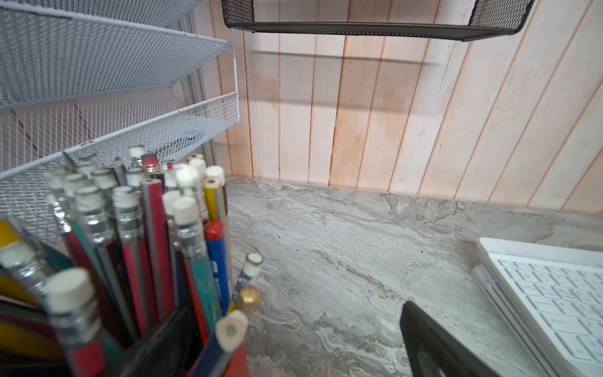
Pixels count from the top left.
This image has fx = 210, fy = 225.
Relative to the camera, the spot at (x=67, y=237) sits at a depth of 8.2 cm.
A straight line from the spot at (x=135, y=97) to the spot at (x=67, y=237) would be 27.9 cm long.
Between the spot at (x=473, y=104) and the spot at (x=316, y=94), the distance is 27.4 cm.
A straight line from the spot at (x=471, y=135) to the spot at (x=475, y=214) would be 13.7 cm long.
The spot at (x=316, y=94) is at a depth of 38.6 cm.
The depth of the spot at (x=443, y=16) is 32.1 cm.
